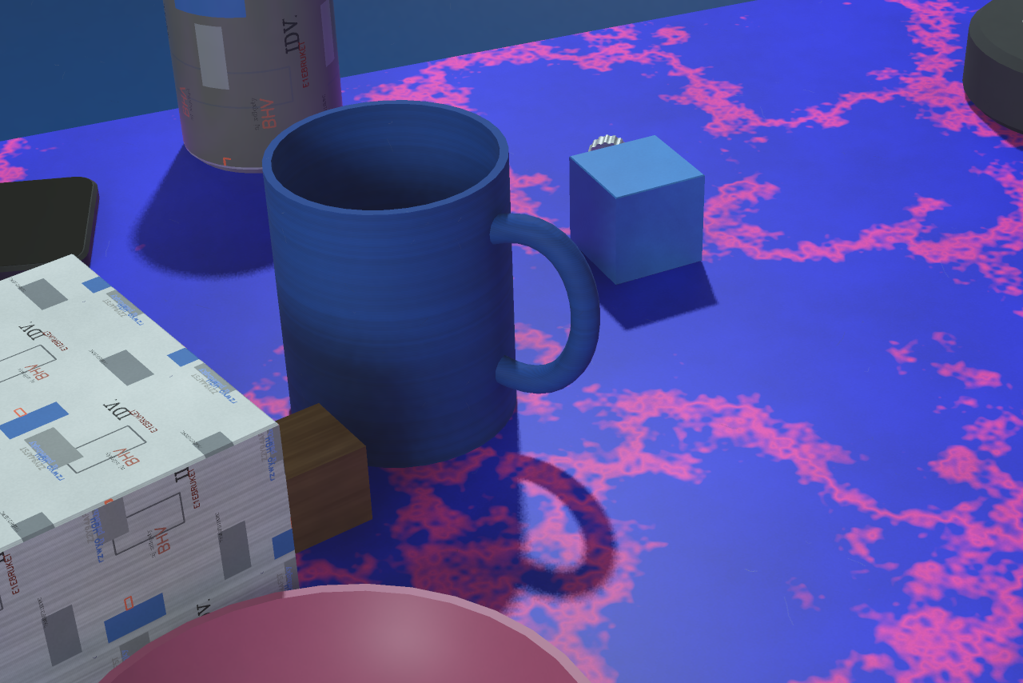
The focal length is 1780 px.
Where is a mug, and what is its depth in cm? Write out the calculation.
Pixel: (410, 277)
Edge pixels: (414, 101), (457, 456)
Apparent size = √((457 - 414)² + (456 - 101)²) = 358 px
True size ≈ 12.5 cm
Depth = focal length × true size / apparent size = 1780 × 12.5 / 358 = 62.2 cm
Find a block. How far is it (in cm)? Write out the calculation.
Pixel: (323, 476)
Edge pixels: (316, 404), (335, 535)
Apparent size = √((335 - 316)² + (535 - 404)²) = 132 px
True size ≈ 4.4 cm
Depth = focal length × true size / apparent size = 1780 × 4.4 / 132 = 59.3 cm
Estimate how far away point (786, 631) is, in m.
0.541
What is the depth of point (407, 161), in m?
0.637
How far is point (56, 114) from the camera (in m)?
2.648
